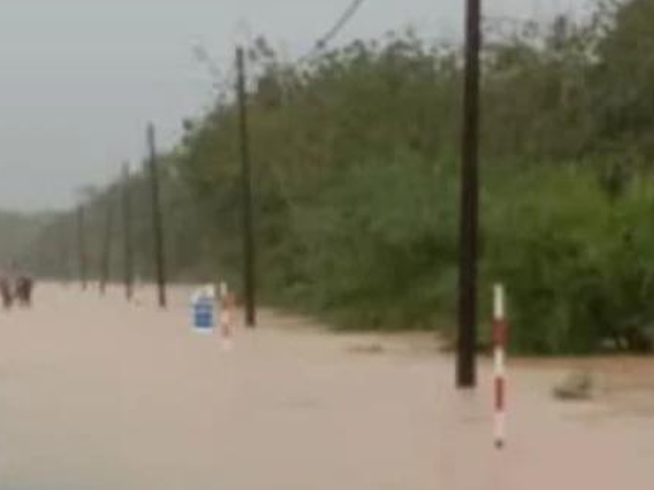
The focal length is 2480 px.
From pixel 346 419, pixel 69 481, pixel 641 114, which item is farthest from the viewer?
pixel 641 114

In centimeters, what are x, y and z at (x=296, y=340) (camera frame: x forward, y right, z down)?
(5261, -64, 203)

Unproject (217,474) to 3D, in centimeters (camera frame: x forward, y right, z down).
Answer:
(2090, -92, 193)

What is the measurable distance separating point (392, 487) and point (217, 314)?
4037 centimetres

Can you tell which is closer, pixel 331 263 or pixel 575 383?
pixel 575 383

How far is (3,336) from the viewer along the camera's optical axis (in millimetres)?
60908

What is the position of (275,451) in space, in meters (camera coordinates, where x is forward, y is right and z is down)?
(23.24, -0.48, 1.94)

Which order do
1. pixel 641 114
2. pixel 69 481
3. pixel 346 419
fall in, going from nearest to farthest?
1. pixel 69 481
2. pixel 346 419
3. pixel 641 114

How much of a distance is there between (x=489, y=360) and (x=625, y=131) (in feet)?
71.9

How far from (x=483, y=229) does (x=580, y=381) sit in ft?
32.1

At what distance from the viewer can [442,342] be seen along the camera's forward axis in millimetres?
46647

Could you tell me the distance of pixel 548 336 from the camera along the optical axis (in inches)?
1650

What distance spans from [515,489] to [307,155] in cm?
5209

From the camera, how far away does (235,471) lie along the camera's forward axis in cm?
2116

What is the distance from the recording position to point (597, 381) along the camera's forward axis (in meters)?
34.4

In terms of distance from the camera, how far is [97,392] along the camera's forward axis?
34.1 m

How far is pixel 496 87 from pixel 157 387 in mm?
31394

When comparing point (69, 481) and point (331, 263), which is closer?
point (69, 481)

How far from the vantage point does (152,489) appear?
19534 mm

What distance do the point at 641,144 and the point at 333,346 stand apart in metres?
14.9

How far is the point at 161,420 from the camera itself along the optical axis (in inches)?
1098

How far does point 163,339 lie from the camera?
5657 centimetres
